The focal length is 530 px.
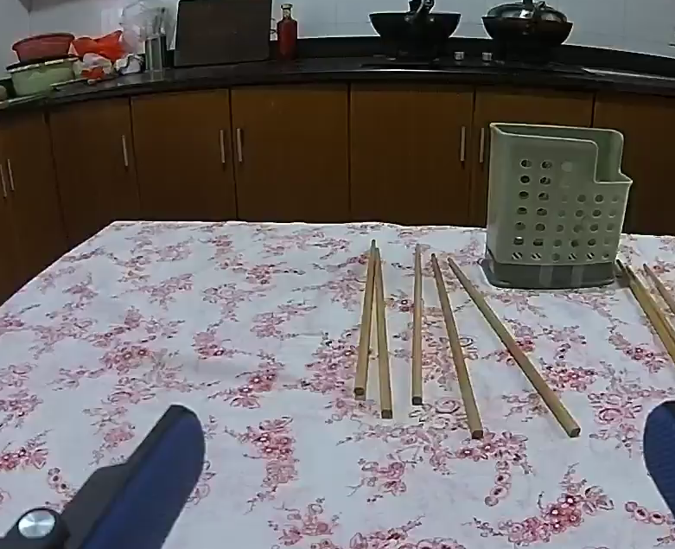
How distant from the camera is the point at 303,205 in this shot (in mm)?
1716

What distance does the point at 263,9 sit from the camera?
77.19 inches

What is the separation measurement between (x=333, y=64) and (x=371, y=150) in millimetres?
357

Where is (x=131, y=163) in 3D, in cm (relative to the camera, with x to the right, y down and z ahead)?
(-73.0, -37.5, 173.6)

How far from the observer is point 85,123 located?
1699 millimetres

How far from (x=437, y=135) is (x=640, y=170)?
0.678 m

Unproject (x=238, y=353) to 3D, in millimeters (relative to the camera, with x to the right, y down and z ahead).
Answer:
(-75, 59, 395)

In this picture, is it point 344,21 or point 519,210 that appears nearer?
point 519,210

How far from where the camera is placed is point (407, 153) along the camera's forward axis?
1.596m

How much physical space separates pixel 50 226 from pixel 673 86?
223.6 cm

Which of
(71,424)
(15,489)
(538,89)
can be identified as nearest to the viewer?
(15,489)

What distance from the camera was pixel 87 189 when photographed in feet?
5.924

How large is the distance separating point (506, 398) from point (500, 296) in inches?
5.89

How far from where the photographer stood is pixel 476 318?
0.427m

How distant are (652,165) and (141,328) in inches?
63.85

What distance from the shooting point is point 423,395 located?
34.0cm

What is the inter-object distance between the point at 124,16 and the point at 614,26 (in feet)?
6.873

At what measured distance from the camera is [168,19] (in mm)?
2051

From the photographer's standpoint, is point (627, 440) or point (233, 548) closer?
point (233, 548)

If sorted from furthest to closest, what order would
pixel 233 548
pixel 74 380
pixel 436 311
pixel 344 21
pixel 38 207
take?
pixel 344 21
pixel 38 207
pixel 436 311
pixel 74 380
pixel 233 548

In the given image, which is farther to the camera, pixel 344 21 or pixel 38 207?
pixel 344 21

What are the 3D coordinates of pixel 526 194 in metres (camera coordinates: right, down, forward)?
(0.164, -0.071, 0.440)

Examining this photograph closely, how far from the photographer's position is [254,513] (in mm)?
254
